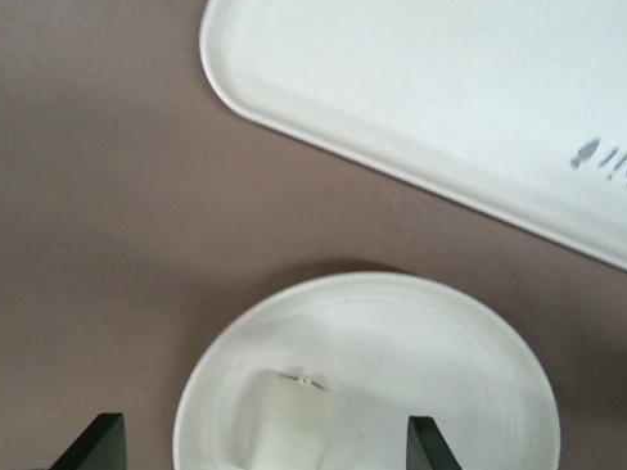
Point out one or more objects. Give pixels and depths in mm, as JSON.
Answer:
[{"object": "bun", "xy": [289, 452], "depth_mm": 245}]

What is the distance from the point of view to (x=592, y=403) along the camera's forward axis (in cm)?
27.2

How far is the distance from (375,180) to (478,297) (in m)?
0.082

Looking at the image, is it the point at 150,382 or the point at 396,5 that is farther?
the point at 150,382

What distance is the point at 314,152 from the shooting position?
248mm

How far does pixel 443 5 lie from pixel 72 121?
185mm

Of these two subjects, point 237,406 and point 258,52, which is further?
point 237,406

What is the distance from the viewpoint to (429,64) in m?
0.238

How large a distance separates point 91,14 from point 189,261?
0.126 m

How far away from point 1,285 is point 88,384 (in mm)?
70

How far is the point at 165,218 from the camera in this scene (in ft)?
0.828

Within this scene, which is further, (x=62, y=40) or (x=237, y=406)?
(x=237, y=406)

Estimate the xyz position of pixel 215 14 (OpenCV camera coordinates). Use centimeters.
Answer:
(-4.5, -10.0, 22.9)

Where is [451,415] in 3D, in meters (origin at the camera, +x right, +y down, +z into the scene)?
(0.075, 0.098, 0.268)

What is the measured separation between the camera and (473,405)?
0.874ft

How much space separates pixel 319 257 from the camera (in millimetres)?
257

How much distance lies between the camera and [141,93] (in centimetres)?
24.2

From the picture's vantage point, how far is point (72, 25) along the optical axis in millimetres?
236
